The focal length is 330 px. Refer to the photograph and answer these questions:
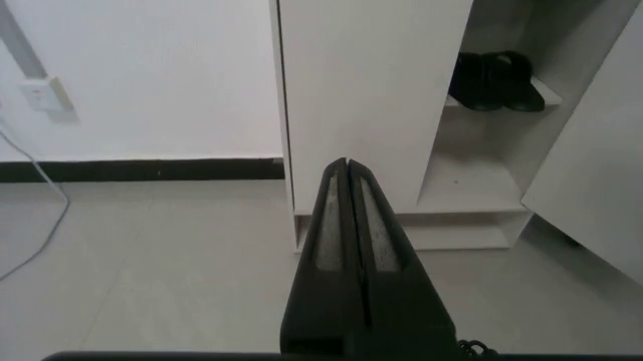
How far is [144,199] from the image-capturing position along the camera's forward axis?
0.786 meters

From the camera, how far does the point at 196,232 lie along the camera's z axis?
71.3 centimetres

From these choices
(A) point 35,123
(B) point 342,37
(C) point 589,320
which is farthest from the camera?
(A) point 35,123

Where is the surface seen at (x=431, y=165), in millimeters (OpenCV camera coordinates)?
(230, -39, 678)

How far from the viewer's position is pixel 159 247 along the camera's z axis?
685 millimetres

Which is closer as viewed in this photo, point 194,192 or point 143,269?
point 143,269

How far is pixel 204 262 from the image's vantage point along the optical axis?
65.9cm

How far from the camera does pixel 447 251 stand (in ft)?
2.231

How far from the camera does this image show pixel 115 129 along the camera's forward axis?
73.5 cm

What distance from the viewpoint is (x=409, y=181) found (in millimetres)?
540

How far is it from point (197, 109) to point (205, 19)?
189 millimetres

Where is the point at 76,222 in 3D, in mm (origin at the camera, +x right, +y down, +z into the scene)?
(-541, 83, 738)

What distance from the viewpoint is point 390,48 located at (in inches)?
15.35

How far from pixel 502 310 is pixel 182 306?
57.4cm

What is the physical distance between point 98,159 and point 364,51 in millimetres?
706

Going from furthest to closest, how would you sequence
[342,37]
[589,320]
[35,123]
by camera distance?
[35,123]
[589,320]
[342,37]

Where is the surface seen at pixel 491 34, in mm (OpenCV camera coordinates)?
(323, -282, 614)

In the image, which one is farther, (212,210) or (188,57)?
(212,210)

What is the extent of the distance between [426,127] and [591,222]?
0.986 feet

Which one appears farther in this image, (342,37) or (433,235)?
(433,235)

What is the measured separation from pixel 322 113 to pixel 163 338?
448mm

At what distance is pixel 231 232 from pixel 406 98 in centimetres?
46.4

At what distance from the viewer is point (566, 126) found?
49.0 centimetres
